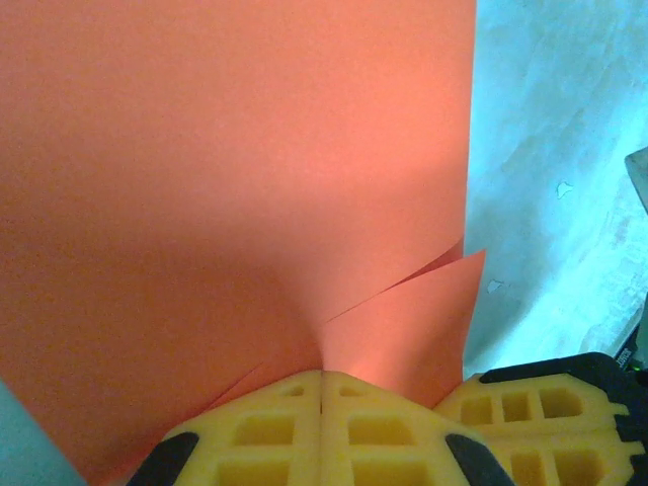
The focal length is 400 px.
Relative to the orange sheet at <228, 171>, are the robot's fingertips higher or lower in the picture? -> Lower.
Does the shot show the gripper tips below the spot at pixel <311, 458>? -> No.
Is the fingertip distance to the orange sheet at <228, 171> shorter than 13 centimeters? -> Yes.
